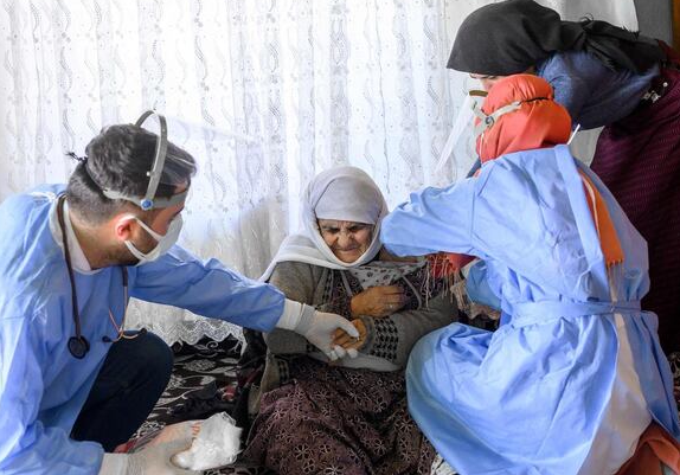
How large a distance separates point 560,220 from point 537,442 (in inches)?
18.3

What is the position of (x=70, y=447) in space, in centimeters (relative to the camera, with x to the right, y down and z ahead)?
(-47, 37, 167)

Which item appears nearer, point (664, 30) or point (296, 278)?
point (296, 278)

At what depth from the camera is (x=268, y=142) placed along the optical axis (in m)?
2.97

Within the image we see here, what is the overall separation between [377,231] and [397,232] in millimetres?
294

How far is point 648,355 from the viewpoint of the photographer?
6.65 ft

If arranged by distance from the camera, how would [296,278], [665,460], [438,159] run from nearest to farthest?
[665,460], [296,278], [438,159]

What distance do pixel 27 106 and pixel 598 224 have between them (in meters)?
1.84

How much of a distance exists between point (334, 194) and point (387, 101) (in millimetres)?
706

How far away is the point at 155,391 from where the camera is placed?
2120mm

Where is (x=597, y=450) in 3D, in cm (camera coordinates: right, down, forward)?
(52, 43, 189)

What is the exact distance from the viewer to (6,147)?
2959 millimetres

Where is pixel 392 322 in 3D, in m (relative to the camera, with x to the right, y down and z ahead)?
(0.13, 0.21, 2.33)

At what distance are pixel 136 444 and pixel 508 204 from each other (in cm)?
91

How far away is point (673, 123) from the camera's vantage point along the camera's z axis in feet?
8.70

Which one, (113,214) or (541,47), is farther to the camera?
(541,47)

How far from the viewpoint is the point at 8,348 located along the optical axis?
1.58 m

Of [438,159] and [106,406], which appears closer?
[106,406]

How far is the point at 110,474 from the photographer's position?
171 cm

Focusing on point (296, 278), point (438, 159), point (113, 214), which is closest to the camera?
point (113, 214)

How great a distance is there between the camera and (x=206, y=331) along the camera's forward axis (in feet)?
9.90

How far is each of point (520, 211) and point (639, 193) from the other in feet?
2.92

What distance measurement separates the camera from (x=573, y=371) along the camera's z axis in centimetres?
190
